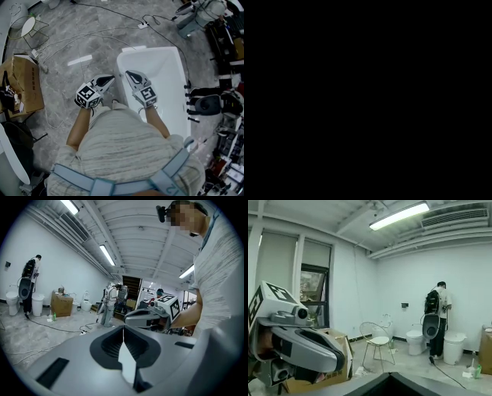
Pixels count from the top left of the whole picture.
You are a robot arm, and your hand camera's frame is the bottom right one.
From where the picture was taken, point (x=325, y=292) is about 291.7 centimetres away.
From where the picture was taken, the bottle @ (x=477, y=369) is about 100.0 centimetres away.
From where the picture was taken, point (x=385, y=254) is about 314.3 centimetres away.
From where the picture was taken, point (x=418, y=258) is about 275.4 centimetres away.
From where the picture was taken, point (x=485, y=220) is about 128.0 centimetres away.
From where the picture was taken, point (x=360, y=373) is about 149.5 centimetres away.
